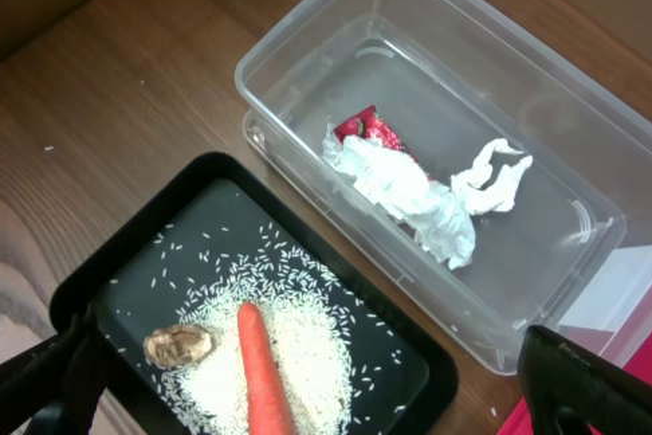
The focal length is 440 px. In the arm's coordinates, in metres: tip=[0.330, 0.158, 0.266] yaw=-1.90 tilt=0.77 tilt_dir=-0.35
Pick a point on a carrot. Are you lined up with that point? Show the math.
Carrot: at (252, 347)
Where the gripper would land if lowered straight down: (303, 340)
Offset right in the picture ≈ -0.039 m
Offset up in the picture ≈ -0.005 m
Picture right, in the arm's axes = (cos(yaw), sin(yaw)) = (cos(-1.90), sin(-1.90)) = (-0.323, -0.946)
Picture up, in the arm's axes = (-sin(yaw), cos(yaw)) = (0.946, -0.323)
Move = offset right * picture right + offset up * picture up = -0.039 * (-0.323, -0.946) + (-0.005) * (0.946, -0.323) = (0.008, 0.039) m
Target = tip + move = (0.330, 0.158) + (0.008, 0.039) = (0.338, 0.197) m
Distance to move = sqrt(0.008^2 + 0.039^2) = 0.040 m
Lined up (within 0.02 m)? 0.040 >= 0.02, so no
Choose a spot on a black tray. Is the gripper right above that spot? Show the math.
Black tray: at (213, 199)
Where the gripper would land if lowered straight down: (303, 340)
Offset right in the picture ≈ -0.082 m
Offset up in the picture ≈ 0.119 m
Picture right, in the arm's axes = (cos(yaw), sin(yaw)) = (cos(-1.90), sin(-1.90)) = (-0.323, -0.946)
Picture up, in the arm's axes = (-sin(yaw), cos(yaw)) = (0.946, -0.323)
Move = offset right * picture right + offset up * picture up = -0.082 * (-0.323, -0.946) + 0.119 * (0.946, -0.323) = (0.139, 0.039) m
Target = tip + move = (0.330, 0.158) + (0.139, 0.039) = (0.469, 0.197) m
Distance to move = sqrt(0.139^2 + 0.039^2) = 0.144 m
Lined up (within 0.02 m)? 0.144 >= 0.02, so no
